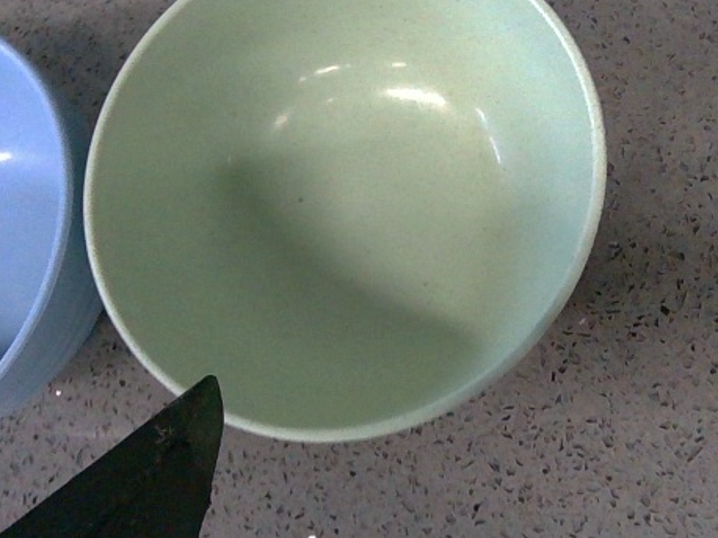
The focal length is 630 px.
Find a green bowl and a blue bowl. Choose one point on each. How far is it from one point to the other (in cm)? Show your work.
Green bowl: at (344, 187), depth ≈ 20.8 cm
Blue bowl: at (7, 305), depth ≈ 22.4 cm
Gap across the image ≈ 13.1 cm
Depth gap = 22.4 - 20.8 = 1.6 cm
Straight-line distance = sqrt(gap across the image^2 + depth gap^2) = sqrt(13.1^2 + 1.6^2) = 13.2 cm
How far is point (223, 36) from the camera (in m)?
0.177
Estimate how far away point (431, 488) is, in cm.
18.7
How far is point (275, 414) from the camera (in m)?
0.146
